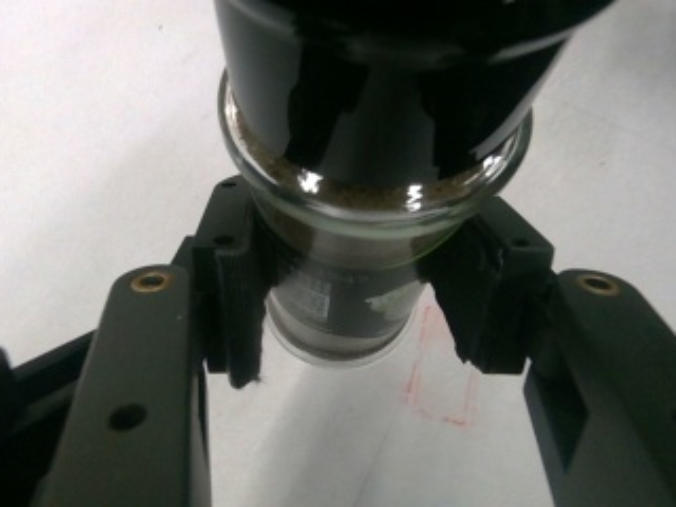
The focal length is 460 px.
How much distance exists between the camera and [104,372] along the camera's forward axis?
57 mm

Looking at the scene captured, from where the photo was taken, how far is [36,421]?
0.062 m

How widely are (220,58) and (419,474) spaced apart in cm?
22.8

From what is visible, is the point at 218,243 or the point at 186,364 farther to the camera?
the point at 218,243

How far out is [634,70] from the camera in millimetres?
281

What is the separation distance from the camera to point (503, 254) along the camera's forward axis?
84 millimetres

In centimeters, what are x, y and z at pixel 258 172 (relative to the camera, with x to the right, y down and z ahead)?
(-1.3, -1.3, 7.3)

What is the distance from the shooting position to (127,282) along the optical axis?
7.6 cm

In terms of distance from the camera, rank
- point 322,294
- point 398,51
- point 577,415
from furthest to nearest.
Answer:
point 322,294
point 577,415
point 398,51

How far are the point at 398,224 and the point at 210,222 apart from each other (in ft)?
0.130

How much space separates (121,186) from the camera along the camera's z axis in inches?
8.12

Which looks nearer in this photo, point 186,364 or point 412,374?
point 186,364

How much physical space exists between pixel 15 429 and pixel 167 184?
0.538 feet

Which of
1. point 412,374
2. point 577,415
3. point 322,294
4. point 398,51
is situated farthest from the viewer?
point 412,374

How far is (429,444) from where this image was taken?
0.169 metres

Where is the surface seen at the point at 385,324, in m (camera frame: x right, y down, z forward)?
(0.012, 0.018, 0.115)

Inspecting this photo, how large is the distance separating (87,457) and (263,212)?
54 mm

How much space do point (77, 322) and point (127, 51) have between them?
15.7 centimetres

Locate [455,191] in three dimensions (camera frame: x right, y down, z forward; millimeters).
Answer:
(18, -10, 72)

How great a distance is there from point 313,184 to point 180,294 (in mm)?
28

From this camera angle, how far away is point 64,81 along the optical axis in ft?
0.762

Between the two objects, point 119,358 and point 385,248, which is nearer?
point 119,358

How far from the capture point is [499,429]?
174mm
